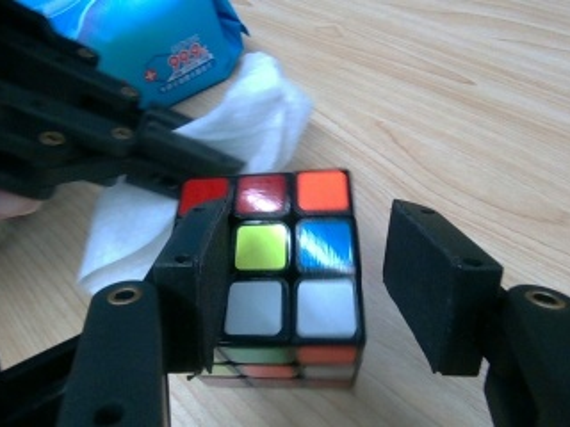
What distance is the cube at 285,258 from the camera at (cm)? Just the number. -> 9.1
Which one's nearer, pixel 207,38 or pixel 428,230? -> pixel 428,230
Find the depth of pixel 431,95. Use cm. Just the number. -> 22.0
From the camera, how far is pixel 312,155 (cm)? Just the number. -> 20.4
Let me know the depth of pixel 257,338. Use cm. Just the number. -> 8.3
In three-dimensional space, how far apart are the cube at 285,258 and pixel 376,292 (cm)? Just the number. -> 7.9
